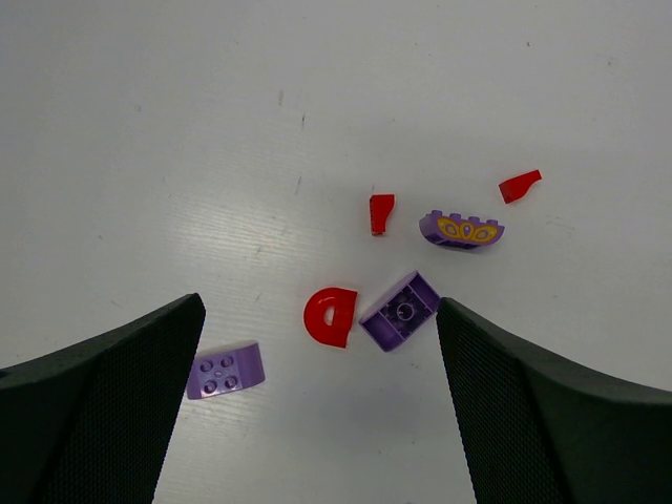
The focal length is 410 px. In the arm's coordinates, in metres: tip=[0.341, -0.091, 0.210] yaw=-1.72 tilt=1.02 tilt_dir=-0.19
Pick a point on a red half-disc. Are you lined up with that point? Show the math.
Red half-disc: pixel (329, 316)
Going straight down, the gripper lands at: (311, 306)
Offset right in the image ≈ 0.015 m
Offset up in the image ≈ -0.008 m
Image right, in the arm's axes = (cos(yaw), sin(yaw)) = (cos(-1.72), sin(-1.72)) = (-0.149, -0.989)
Image up, in the arm's axes = (-sin(yaw), cos(yaw)) = (0.989, -0.149)
Move = offset right × image right + offset up × image up = 0.015 × (-0.149, -0.989) + (-0.008) × (0.989, -0.149) = (-0.010, -0.014) m
Goal = tip + move = (0.341, -0.091) + (-0.010, -0.014) = (0.331, -0.105) m
Distance to move = √((-0.010)² + (-0.014)²) = 0.017 m
Lined up (within 0.02 m)? 0.017 < 0.02, so yes
